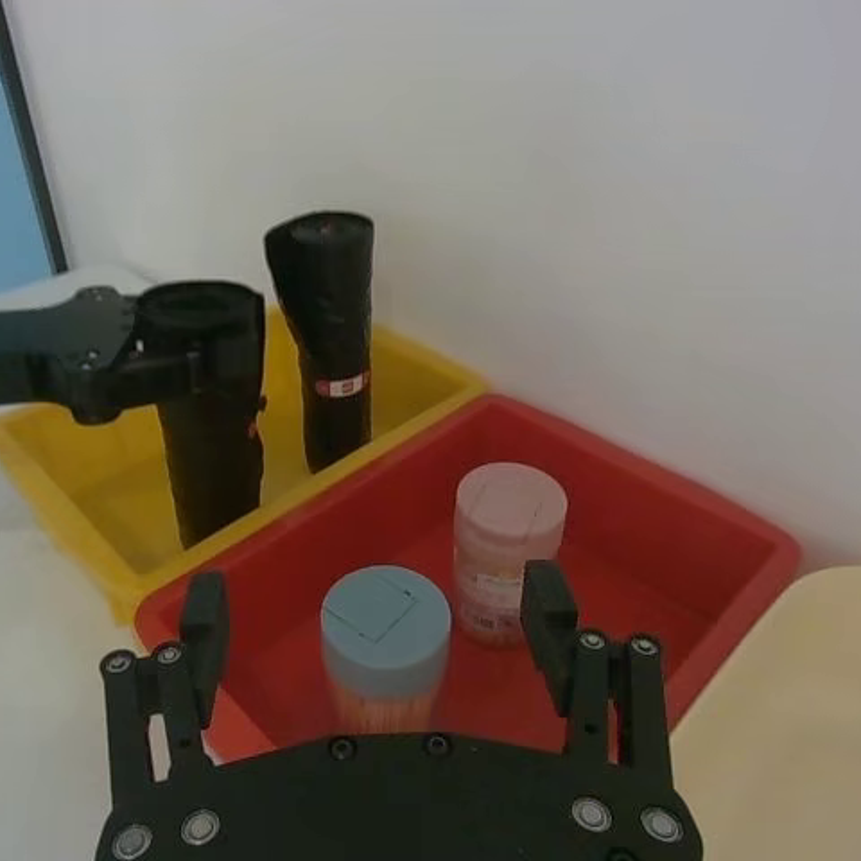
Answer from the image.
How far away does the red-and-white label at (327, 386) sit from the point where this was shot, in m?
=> 0.404 metres
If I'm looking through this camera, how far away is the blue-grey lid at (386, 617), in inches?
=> 10.3 inches
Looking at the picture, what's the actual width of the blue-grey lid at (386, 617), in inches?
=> 1.8 inches
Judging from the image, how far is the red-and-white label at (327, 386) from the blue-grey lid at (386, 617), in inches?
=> 6.8 inches
